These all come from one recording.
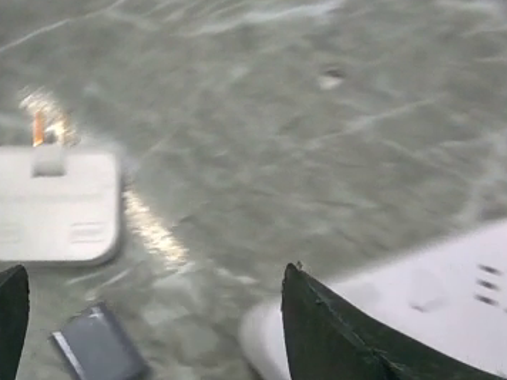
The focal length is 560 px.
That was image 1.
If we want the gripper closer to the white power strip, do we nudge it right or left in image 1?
right
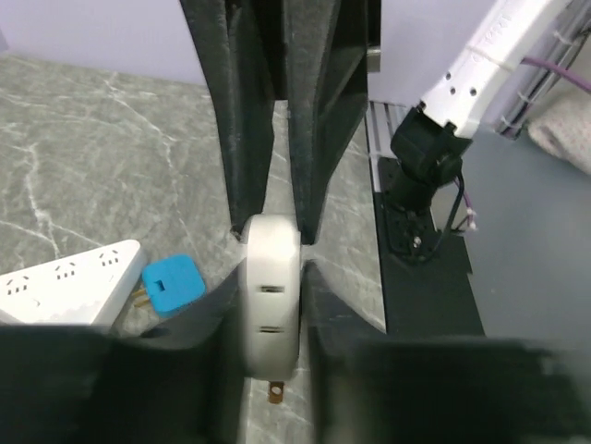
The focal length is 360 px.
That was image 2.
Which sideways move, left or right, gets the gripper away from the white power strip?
right
